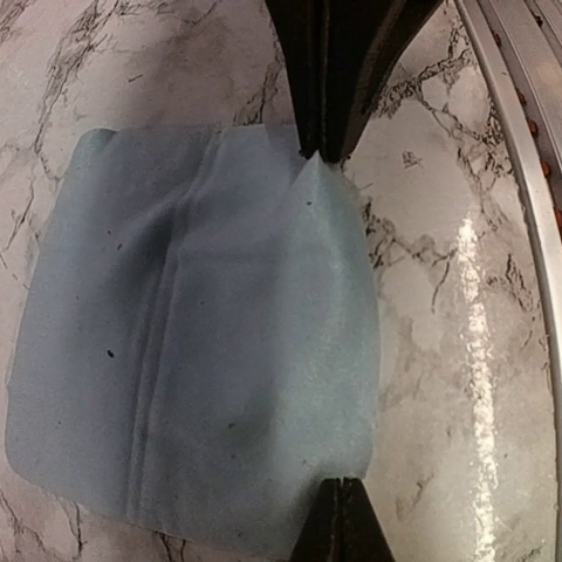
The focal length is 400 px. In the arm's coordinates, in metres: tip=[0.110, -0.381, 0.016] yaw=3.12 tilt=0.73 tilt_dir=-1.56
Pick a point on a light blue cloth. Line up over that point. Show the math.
Light blue cloth: at (194, 377)
Going straight down, the gripper lands at: (343, 490)
Gap right in the image: about -0.043 m
Gap up in the image: about 0.032 m
Image right, in the arm's axes = (cos(yaw), sin(yaw)) = (cos(3.12), sin(3.12)) = (-1.000, 0.022)
Image up, in the arm's axes = (-sin(yaw), cos(yaw)) = (-0.022, -1.000)
Move = gap right * image right + gap up * image up = -0.043 * (-1.000, 0.022) + 0.032 * (-0.022, -1.000) = (0.042, -0.033) m
Goal = tip + move = (0.110, -0.381) + (0.042, -0.033) = (0.152, -0.414) m
Distance to move = sqrt(0.042^2 + (-0.033)^2) = 0.053 m
Already lined up (within 0.02 m)? 0.053 >= 0.02, so no
